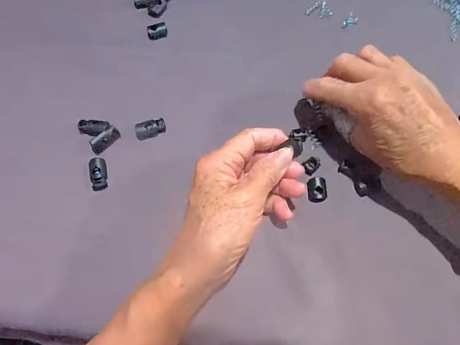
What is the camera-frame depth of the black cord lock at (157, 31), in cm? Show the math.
Edges: (147, 34), (167, 28)
Actual size parallel to the image plane ≈ 2.2 cm
Apparent size = √((167 − 147)² + (34 − 28)²) = 21 px
Focal length ≈ 350 px
Depth = focal length × actual size / apparent size = 350 × 2.2 / 21 = 36.7 cm
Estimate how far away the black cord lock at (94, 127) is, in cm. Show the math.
Edges: (77, 124), (110, 126)
Actual size parallel to the image plane ≈ 3.1 cm
Apparent size = √((110 − 77)² + (126 − 124)²) = 33 px
Depth = focal length × actual size / apparent size = 350 × 3.1 / 33 = 32.9 cm
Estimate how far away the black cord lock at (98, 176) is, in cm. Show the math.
Edges: (96, 157), (99, 191)
Actual size parallel to the image plane ≈ 3.1 cm
Apparent size = √((99 − 96)² + (191 − 157)²) = 34 px
Depth = focal length × actual size / apparent size = 350 × 3.1 / 34 = 31.9 cm
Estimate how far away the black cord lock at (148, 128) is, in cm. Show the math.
Edges: (135, 133), (165, 125)
Actual size parallel to the image plane ≈ 3.0 cm
Apparent size = √((165 − 135)² + (133 − 125)²) = 31 px
Depth = focal length × actual size / apparent size = 350 × 3.0 / 31 = 33.9 cm
